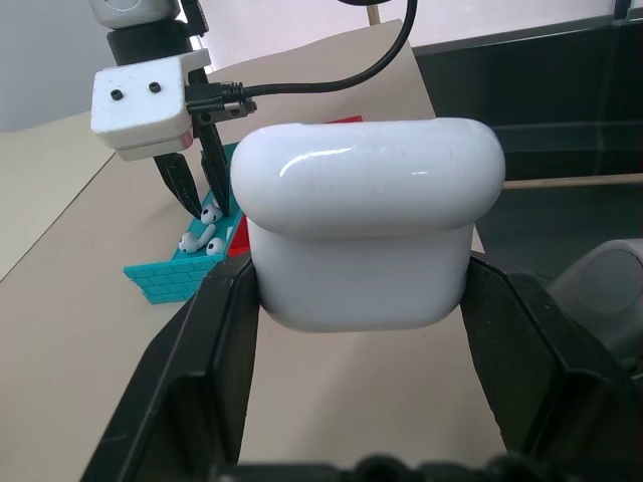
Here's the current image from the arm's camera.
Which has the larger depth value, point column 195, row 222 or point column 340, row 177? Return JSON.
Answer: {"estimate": "point column 195, row 222"}
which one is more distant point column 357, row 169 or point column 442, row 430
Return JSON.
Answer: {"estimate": "point column 442, row 430"}
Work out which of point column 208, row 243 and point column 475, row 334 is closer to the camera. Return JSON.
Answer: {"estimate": "point column 475, row 334"}
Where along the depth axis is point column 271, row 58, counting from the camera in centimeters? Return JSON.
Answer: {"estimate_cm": 63.3}
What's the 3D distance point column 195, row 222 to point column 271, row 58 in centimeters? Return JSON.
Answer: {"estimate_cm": 43.4}
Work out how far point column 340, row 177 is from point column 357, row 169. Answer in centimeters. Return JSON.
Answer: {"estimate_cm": 0.3}
